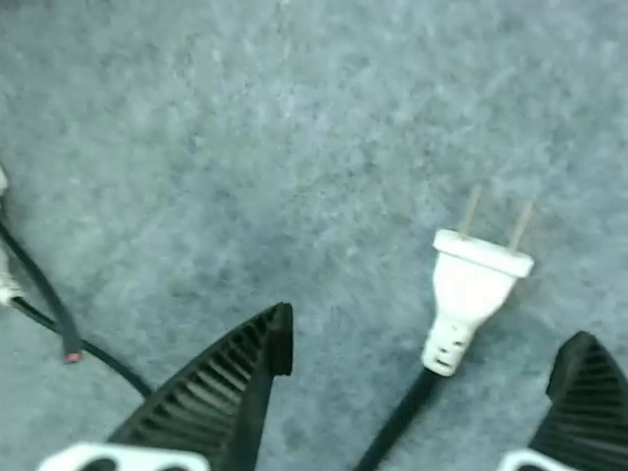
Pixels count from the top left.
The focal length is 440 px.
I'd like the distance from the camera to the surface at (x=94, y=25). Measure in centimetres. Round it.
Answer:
17 centimetres.
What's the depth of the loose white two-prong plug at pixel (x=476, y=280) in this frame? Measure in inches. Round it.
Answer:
5 inches.
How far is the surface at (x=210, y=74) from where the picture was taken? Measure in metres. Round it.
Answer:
0.15 metres.
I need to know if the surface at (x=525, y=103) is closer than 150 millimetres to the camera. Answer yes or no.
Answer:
Yes.
